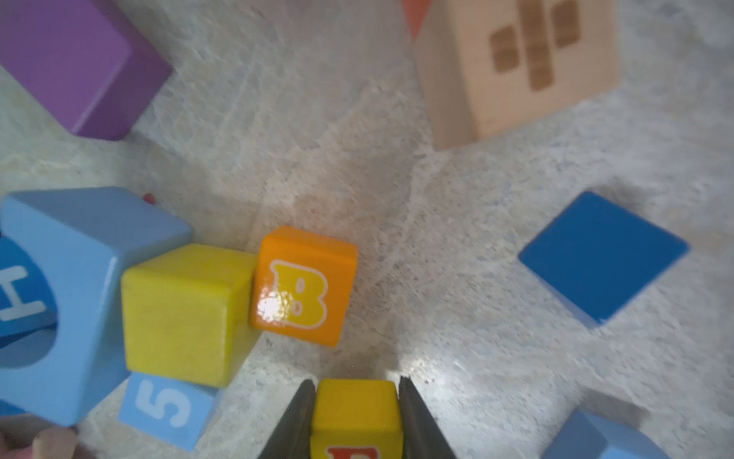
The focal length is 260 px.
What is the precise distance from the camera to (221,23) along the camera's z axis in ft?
0.241

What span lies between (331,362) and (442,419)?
0.051 meters

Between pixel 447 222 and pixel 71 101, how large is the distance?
109mm

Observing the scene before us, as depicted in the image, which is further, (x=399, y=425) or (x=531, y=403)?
(x=531, y=403)

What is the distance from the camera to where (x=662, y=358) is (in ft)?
0.311

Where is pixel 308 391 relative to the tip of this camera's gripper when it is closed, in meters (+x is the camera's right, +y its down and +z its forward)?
(-0.017, -0.003, -0.010)

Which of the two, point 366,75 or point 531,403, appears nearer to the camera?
point 366,75

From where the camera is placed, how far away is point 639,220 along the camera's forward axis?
0.074 m

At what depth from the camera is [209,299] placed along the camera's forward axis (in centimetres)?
6.6

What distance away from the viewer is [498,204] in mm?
83

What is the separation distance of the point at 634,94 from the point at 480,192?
4.8 centimetres

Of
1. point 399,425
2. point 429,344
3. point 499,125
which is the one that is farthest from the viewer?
point 429,344

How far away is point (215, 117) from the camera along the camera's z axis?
3.17 inches

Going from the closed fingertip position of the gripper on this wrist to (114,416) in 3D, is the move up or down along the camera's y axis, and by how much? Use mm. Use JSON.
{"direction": "down", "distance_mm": 22}

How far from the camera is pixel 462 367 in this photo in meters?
0.098

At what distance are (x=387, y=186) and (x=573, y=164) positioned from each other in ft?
0.190

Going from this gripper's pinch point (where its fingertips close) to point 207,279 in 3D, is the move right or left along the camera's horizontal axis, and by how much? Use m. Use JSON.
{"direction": "left", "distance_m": 0.041}

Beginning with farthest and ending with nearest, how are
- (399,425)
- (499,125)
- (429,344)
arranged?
(429,344) > (399,425) > (499,125)

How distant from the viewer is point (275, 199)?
0.281ft

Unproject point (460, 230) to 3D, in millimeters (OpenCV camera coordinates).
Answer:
(34, -2, 85)

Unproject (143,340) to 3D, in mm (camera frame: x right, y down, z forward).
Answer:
(-58, 26, 70)

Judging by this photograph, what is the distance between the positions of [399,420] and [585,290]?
66mm

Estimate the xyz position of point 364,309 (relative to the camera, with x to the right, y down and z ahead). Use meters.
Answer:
(0.002, 0.024, 0.094)

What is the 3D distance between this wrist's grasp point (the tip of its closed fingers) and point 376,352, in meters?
0.012

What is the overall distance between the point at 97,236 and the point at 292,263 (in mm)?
47

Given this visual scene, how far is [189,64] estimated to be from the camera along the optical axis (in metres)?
0.077

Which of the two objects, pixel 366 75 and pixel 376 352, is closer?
pixel 366 75
